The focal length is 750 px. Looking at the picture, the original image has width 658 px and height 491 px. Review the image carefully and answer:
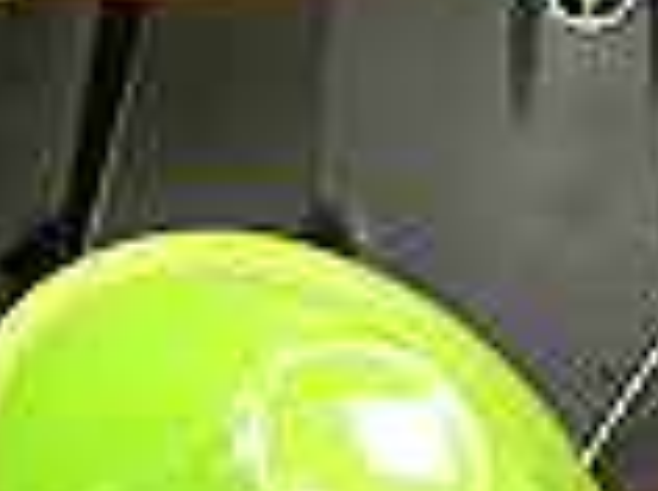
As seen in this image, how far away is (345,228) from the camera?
47.9cm

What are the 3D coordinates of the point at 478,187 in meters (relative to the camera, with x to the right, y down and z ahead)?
(0.091, -0.036, 0.450)

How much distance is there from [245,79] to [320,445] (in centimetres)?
45.7

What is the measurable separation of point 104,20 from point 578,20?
1.191 ft

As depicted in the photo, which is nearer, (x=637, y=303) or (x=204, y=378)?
(x=204, y=378)

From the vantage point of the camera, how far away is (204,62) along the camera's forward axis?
2.011 ft

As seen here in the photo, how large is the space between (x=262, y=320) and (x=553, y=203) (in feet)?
1.036

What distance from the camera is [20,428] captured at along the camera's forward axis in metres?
0.141

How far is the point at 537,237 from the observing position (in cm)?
42.7

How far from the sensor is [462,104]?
466 mm

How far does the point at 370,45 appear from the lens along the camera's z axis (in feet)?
1.649

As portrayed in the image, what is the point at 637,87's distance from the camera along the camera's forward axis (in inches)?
16.61

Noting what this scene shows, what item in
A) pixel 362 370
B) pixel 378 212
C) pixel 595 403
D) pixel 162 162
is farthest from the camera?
pixel 162 162

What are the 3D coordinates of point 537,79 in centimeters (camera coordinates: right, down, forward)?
(12.6, -10.2, 44.8)

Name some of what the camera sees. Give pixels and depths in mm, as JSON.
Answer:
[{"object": "yellow-green bowl", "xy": [270, 470], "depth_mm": 175}]

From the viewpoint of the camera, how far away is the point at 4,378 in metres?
0.138

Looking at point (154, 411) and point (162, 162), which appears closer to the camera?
point (154, 411)

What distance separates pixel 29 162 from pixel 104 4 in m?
0.133
